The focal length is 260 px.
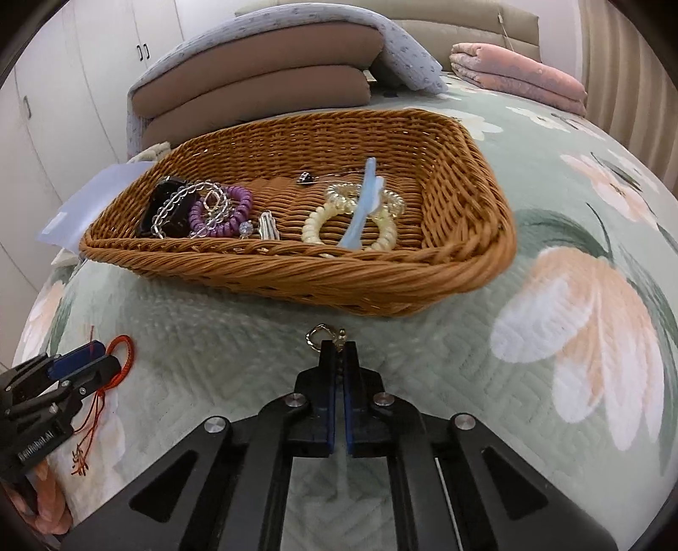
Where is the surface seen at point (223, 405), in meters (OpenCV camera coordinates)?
(-0.057, 0.062, 0.111)

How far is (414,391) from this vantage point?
0.106 meters

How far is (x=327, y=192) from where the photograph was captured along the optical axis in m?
0.156

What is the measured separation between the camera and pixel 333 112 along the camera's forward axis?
19.3cm

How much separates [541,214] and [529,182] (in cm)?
6.2

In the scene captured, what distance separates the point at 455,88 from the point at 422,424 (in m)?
0.972

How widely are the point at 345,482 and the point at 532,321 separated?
0.126 meters

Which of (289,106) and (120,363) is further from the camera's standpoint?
(289,106)

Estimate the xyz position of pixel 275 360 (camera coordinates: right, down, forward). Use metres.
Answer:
(-0.032, 0.040, 0.126)

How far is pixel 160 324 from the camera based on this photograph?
0.485 feet

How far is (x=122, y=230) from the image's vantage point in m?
0.171

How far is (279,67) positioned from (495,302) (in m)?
0.585

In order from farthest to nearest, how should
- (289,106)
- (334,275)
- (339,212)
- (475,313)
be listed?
1. (289,106)
2. (339,212)
3. (475,313)
4. (334,275)

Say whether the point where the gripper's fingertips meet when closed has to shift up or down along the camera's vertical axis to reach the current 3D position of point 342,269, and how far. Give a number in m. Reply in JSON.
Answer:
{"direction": "up", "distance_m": 0.040}

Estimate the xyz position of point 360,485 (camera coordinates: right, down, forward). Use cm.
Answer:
(0.9, 8.3, 8.3)

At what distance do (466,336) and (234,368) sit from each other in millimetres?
121

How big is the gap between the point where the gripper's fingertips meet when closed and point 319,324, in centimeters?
1.9

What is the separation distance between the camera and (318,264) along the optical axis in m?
0.077

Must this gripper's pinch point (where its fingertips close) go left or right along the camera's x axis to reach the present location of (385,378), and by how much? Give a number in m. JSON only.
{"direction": "right", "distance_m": 0.021}

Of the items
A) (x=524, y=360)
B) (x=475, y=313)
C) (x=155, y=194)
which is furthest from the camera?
(x=155, y=194)

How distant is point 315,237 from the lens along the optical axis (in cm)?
14.6

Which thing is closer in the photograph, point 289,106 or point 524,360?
point 524,360

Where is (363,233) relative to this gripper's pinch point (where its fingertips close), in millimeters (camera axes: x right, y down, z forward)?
(14, -65, 19)

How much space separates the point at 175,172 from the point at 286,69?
15.54 inches

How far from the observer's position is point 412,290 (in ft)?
0.235

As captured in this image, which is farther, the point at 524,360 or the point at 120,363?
the point at 120,363

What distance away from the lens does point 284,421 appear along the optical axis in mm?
69
